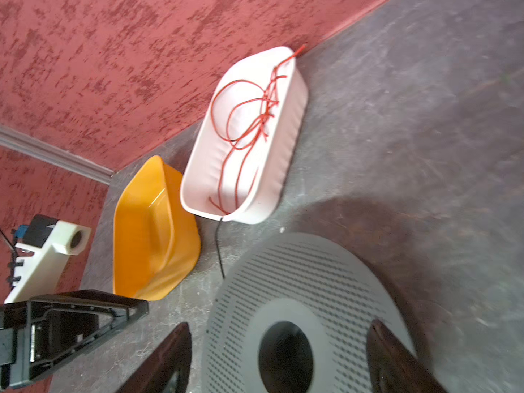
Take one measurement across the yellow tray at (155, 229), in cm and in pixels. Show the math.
Real size ~ 25.0 cm
Edges: (156, 299), (157, 156)
Size in pixels = sqrt((157 - 156)**2 + (299 - 156)**2) = 143 px
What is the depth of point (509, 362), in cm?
17.2
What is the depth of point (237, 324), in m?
0.237
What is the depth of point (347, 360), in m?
0.172
